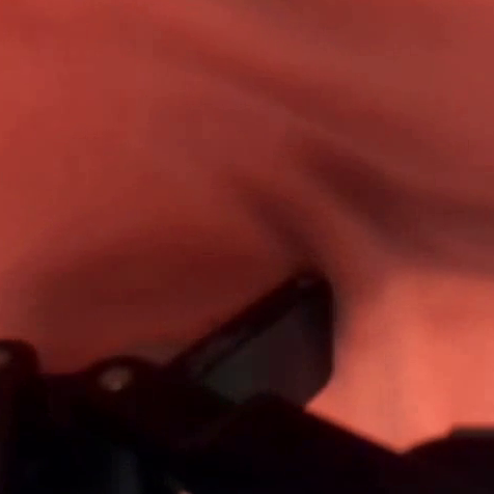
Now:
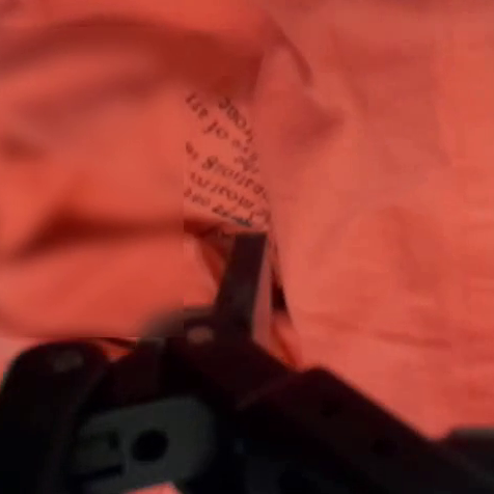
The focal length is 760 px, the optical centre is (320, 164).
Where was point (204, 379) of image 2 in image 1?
on the gripper
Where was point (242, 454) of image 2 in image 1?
on the gripper
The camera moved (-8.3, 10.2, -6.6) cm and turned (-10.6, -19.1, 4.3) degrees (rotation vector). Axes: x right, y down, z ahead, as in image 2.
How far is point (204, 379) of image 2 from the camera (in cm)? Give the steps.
Match in image 1: it moves with the camera, so can't triangulate
Depth by eye ≈ 10.6 cm
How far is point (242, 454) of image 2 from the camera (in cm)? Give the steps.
Match in image 1: it moves with the camera, so can't triangulate
Depth by eye ≈ 9.8 cm
